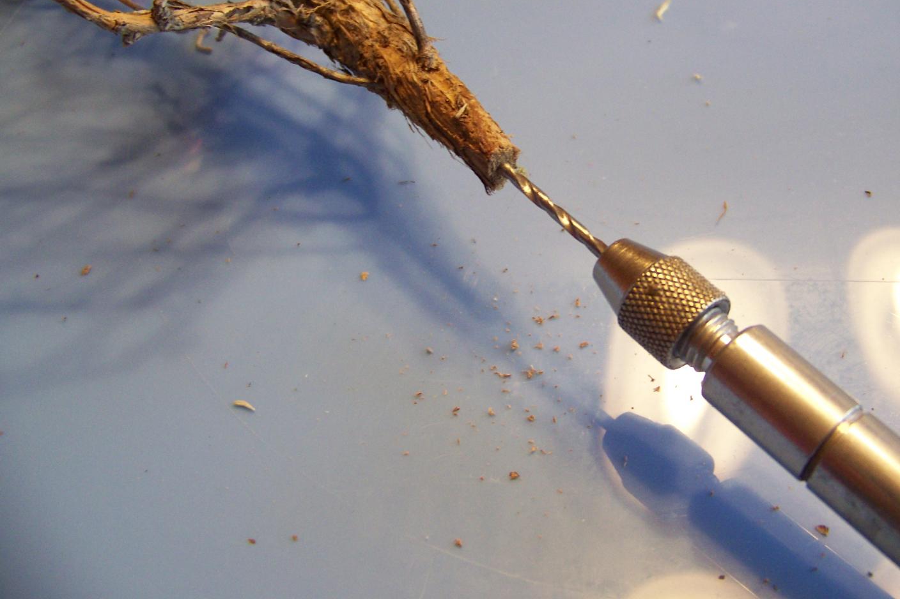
**What's the 3D distance the knurled chuck at column 656, row 297 to the drill bit at column 552, row 209 in mm?**
17

**Please work out how wide the knurled chuck at column 656, row 297 is. I need it in mm.**
9

